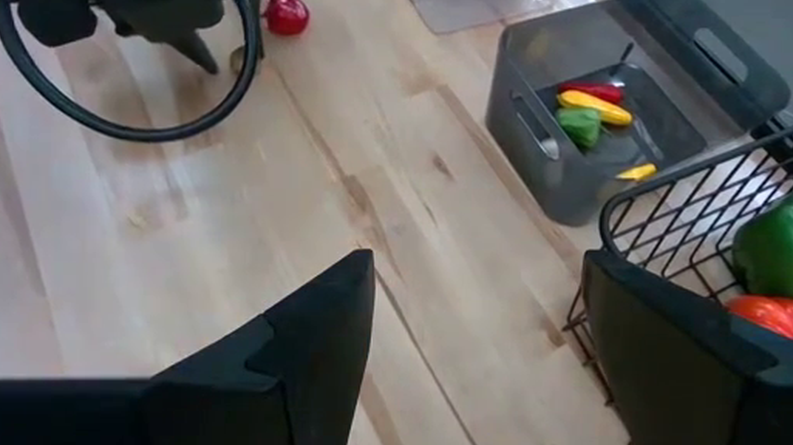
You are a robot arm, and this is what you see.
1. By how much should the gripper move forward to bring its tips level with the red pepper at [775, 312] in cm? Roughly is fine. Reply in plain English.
The red pepper at [775, 312] is 16 centimetres ahead.
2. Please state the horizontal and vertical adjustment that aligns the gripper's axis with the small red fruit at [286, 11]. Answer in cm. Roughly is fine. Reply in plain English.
The in-plane displacement from the gripper axis to the small red fruit at [286, 11] amounts to 14 centimetres to the left and 5 centimetres up.
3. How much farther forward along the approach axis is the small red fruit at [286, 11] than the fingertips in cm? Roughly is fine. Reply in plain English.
The small red fruit at [286, 11] is 34 centimetres ahead.
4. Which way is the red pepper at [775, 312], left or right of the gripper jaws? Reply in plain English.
Right!
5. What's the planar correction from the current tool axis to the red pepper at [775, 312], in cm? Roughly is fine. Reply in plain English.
To center the red pepper at [775, 312] on the tool axis, the gripper moves 19 centimetres to the right and 12 centimetres down.
